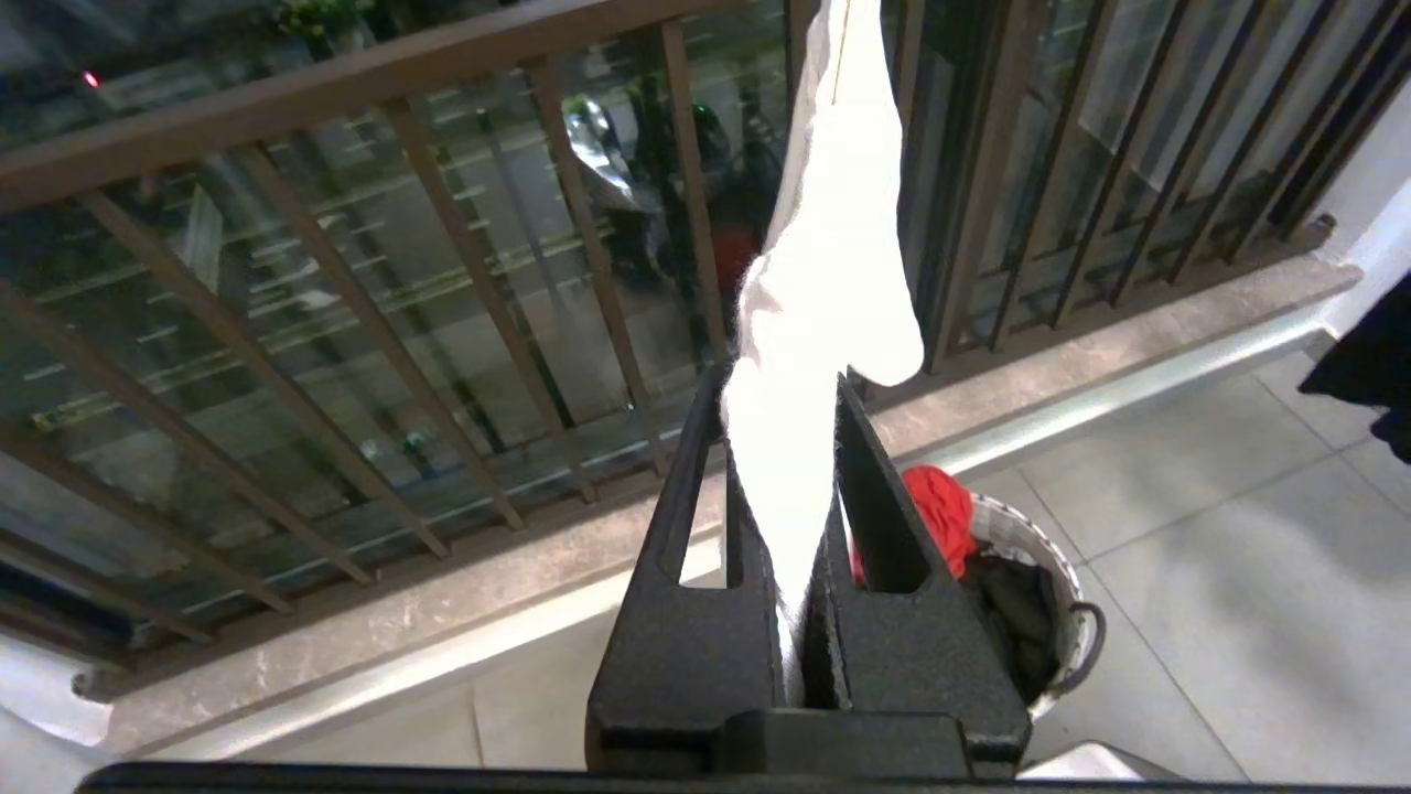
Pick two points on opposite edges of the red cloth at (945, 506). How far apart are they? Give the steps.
Actual size ~ 14.0 cm
Edge pixels: (924, 465), (970, 553)
Apparent size = sqrt((970 - 924)**2 + (553 - 465)**2) = 99 px
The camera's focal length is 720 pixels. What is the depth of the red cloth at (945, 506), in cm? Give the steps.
Depth = focal length * actual size / apparent size = 720 * 14.0 / 99 = 101.8 cm
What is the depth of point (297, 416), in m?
0.841
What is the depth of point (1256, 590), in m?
1.295
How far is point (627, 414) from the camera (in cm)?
110.3
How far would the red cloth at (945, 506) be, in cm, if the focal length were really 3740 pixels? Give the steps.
Depth = focal length * actual size / apparent size = 3740 * 14.0 / 99 = 528.9 cm
